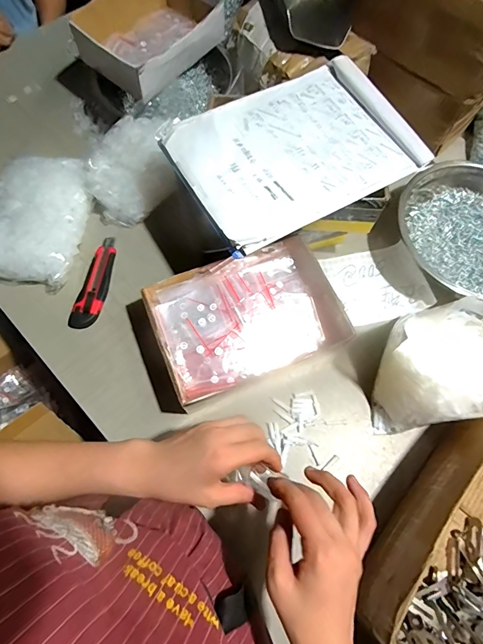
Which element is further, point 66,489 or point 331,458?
point 331,458

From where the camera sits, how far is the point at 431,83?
610 mm

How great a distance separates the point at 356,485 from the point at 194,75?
739 mm

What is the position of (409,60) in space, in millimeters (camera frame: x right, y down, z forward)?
(279, -432, 608)

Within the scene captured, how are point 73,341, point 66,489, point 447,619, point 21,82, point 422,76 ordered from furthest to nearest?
point 21,82, point 422,76, point 73,341, point 447,619, point 66,489

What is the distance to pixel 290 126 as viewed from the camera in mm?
503

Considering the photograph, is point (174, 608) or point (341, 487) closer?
point (174, 608)

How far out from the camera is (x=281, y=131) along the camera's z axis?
19.66 inches

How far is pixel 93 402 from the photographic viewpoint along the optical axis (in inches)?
20.31

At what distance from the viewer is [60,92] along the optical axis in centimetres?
75.4

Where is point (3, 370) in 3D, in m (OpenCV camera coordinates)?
(-0.467, 0.096, 0.722)

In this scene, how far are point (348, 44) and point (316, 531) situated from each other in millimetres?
657

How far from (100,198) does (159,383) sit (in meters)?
0.313

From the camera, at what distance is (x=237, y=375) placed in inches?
19.72

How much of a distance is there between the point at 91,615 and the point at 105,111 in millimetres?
755

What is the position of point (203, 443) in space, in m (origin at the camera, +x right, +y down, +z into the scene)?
(-0.038, 0.123, 0.371)

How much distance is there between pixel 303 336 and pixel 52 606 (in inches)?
16.23

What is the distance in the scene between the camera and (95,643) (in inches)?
8.23

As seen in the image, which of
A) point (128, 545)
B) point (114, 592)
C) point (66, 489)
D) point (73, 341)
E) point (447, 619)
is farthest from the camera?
point (73, 341)

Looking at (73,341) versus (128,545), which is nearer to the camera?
(128,545)

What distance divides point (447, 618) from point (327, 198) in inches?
20.21

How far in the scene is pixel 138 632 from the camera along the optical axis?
24.1 centimetres

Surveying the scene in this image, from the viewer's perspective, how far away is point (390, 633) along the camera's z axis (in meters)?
0.341
